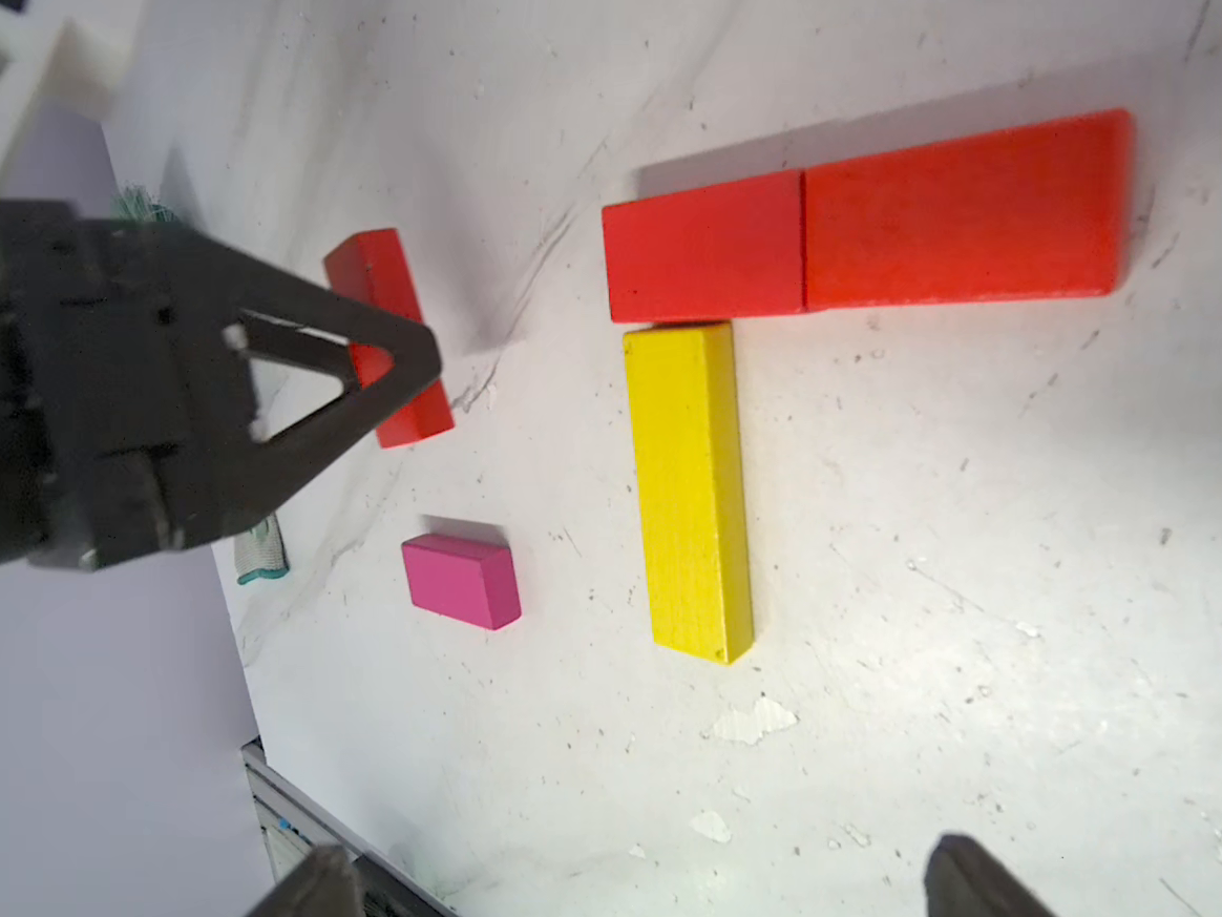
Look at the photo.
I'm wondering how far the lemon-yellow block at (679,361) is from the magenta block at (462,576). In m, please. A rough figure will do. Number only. 0.14
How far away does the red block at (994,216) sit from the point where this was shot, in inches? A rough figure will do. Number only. 5
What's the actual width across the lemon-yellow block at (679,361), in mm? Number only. 30
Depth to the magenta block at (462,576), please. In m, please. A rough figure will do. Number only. 0.29
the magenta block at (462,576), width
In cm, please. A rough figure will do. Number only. 3
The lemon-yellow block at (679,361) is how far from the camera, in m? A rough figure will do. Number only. 0.19
